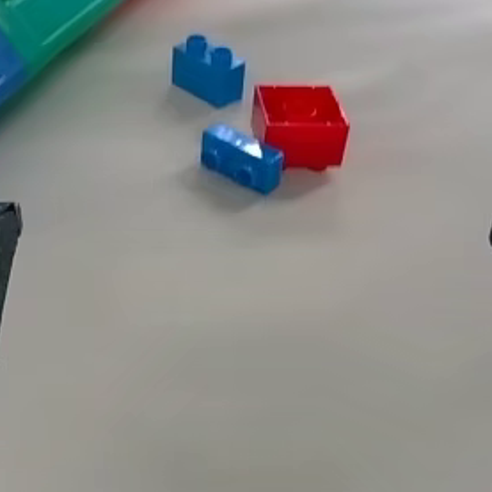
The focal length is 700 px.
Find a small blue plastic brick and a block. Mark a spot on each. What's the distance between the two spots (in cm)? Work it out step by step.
Small blue plastic brick: at (205, 70), depth ~ 30.8 cm
Block: at (301, 121), depth ~ 27.4 cm
Offset across the image ~ 4.6 cm
Depth offset = 30.8 - 27.4 = 3.4 cm
Straight-line distance = sqrt(offset across the image**2 + depth offset**2) = sqrt(4.6**2 + 3.4**2) = 5.7 cm
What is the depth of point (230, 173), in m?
0.266
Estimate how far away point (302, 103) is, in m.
0.278
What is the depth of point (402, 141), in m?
0.294
